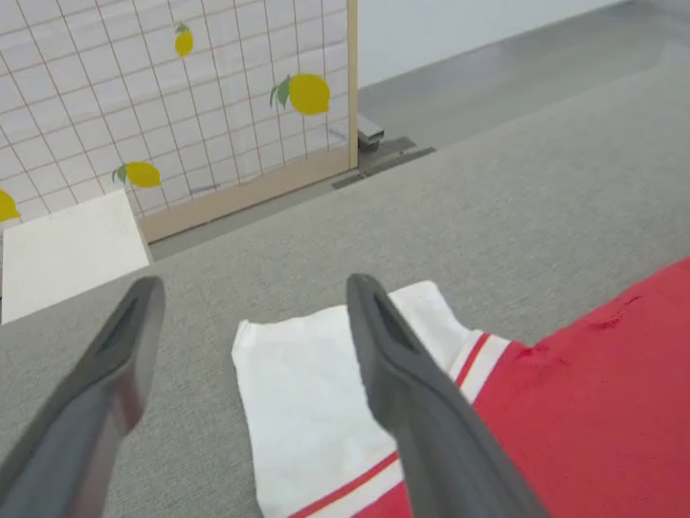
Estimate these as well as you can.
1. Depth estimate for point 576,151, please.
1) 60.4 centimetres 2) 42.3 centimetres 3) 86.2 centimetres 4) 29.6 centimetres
2)
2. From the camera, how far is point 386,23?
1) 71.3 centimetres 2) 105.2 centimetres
2)
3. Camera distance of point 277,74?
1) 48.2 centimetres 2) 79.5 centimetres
2)
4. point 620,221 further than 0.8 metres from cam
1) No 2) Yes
1)
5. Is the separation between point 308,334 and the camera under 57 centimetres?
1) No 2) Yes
2)
